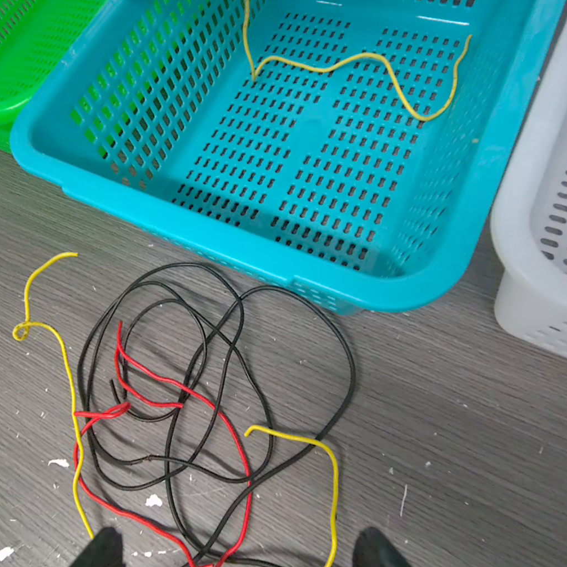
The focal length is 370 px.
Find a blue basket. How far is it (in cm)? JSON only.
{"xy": [288, 174], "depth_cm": 29.9}
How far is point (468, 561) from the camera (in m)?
0.200
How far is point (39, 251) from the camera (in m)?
0.325
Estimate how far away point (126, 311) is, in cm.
28.9
